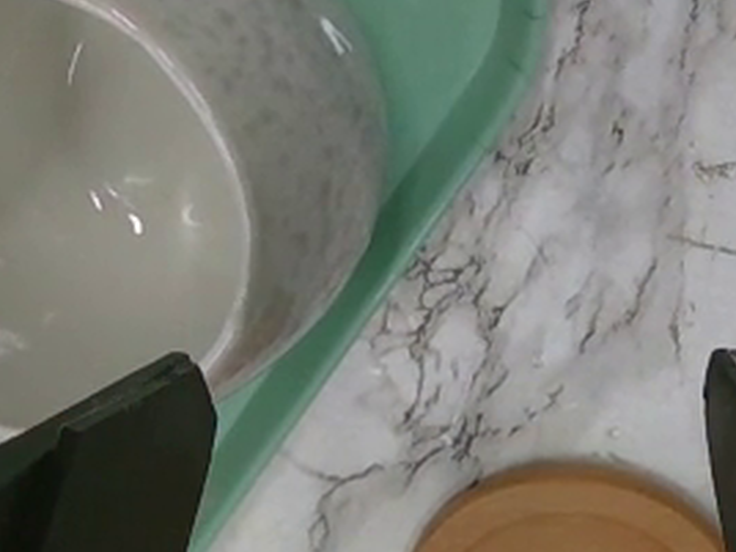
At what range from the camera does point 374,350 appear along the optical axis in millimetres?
267

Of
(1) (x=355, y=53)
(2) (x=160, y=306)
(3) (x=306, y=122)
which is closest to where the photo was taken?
(3) (x=306, y=122)

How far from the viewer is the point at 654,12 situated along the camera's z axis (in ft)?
0.738

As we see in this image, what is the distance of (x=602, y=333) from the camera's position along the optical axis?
0.830ft

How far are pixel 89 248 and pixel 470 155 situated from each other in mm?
84

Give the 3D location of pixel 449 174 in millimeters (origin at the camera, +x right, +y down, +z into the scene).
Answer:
(18, -22, 231)

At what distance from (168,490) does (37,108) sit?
0.125 metres

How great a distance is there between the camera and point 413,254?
237mm

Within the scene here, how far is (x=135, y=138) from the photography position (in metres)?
0.246

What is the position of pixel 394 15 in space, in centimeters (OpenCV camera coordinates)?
(0.6, -5.7, 23.4)

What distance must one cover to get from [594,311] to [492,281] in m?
0.025

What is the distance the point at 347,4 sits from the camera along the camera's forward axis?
0.770 feet

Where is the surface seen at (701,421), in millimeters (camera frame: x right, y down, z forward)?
(81, 35, 255)

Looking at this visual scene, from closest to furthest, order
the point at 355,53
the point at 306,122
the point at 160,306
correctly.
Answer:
the point at 306,122, the point at 355,53, the point at 160,306

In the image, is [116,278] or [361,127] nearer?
[361,127]

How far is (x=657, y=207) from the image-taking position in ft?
0.786

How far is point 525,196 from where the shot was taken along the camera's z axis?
0.806 feet

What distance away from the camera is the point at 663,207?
0.239 meters

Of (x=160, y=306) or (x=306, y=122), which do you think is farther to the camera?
(x=160, y=306)

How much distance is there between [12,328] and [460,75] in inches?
4.10

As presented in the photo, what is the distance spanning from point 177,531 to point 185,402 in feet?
0.053

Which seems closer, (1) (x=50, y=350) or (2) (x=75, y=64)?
(1) (x=50, y=350)

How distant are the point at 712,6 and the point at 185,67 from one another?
0.121m
